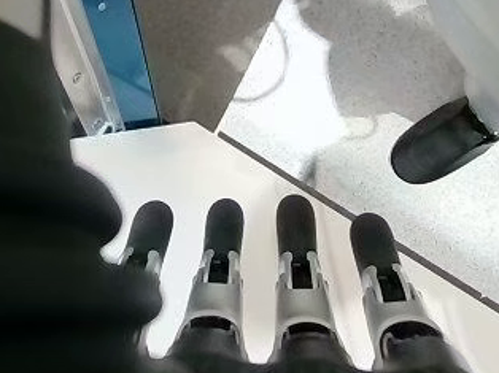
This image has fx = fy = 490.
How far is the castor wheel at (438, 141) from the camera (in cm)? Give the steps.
Physical span ≈ 6.2 cm
Opposite edges: (424, 120), (456, 169)
Apparent span = √((456 − 424)² + (169 − 120)²) = 59 px
Depth = focal length × physical span / apparent span = 490 × 6.2 / 59 = 51.5 cm
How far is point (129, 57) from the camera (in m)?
0.420
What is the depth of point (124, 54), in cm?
41.5
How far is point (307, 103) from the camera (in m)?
0.627
